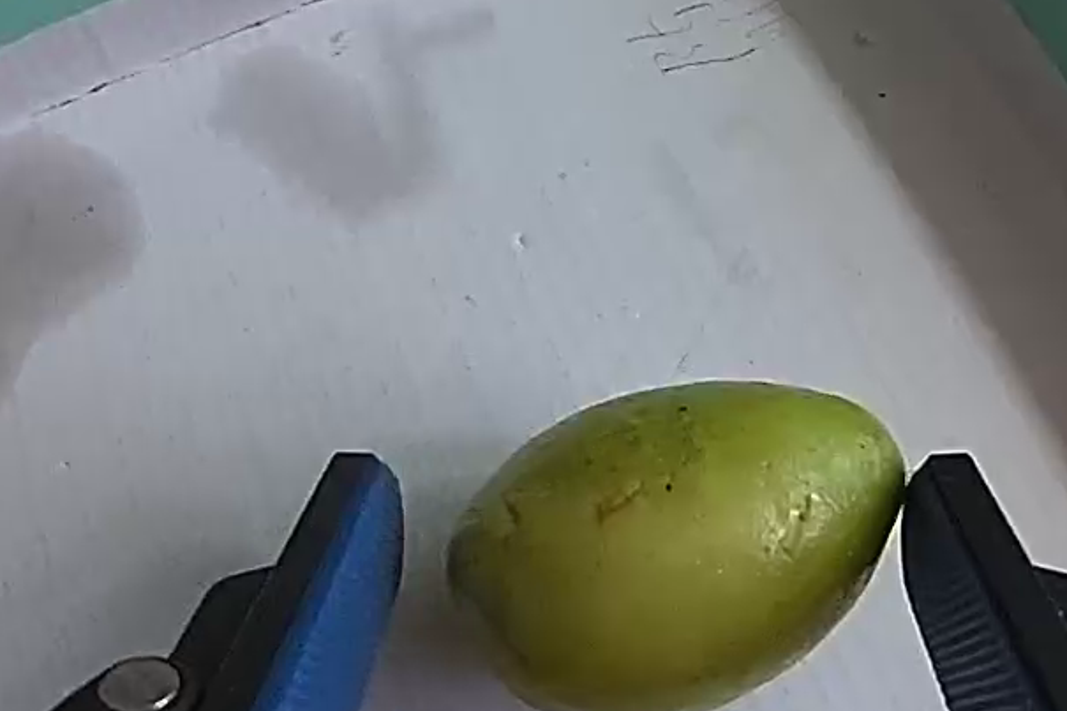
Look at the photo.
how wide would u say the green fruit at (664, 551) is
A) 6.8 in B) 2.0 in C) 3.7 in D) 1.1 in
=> B
